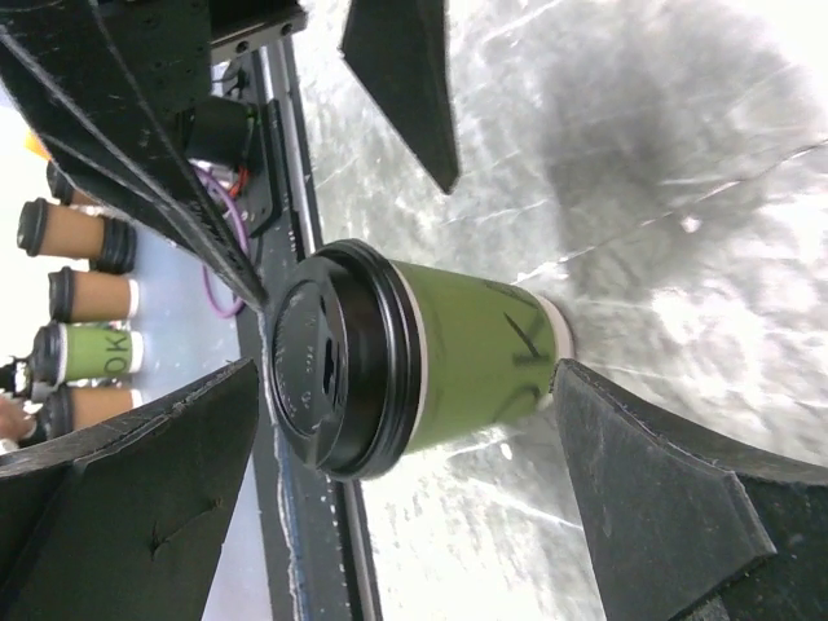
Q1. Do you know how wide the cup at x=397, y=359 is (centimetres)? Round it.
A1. 8 cm

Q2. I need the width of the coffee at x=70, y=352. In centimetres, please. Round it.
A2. 7 cm

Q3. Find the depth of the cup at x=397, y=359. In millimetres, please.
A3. 163 mm

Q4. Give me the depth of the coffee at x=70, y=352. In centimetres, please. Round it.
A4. 67 cm

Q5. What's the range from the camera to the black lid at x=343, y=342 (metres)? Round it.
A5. 0.16 m

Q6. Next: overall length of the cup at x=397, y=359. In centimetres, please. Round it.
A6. 12 cm

